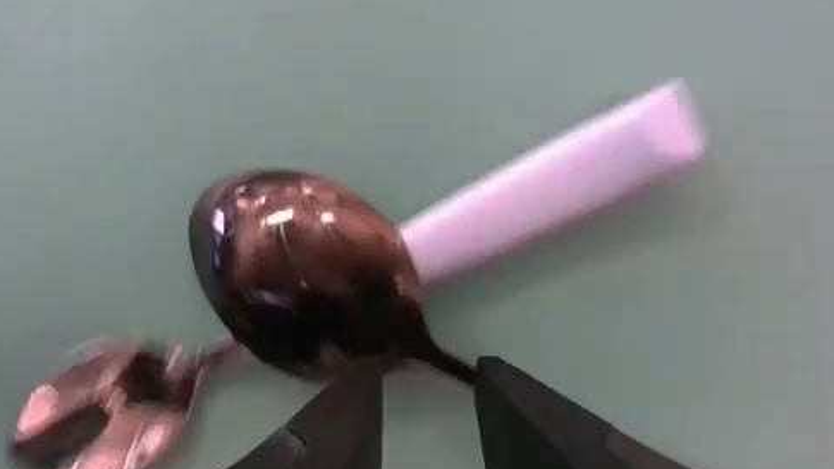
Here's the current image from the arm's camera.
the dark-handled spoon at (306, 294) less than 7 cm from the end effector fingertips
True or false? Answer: True
